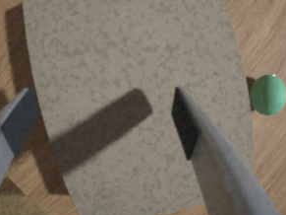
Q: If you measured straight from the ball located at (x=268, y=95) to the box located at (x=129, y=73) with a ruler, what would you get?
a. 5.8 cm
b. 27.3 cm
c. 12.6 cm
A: c
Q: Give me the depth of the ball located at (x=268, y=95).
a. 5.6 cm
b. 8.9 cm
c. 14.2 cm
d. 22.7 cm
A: c
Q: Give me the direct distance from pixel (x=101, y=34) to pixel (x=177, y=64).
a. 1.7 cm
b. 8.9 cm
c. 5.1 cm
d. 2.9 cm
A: c
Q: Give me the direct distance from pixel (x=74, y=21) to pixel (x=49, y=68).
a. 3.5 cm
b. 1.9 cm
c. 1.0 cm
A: a
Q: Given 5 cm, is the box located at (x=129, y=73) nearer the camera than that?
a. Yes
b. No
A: b
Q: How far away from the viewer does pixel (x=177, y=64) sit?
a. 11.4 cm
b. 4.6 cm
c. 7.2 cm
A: a
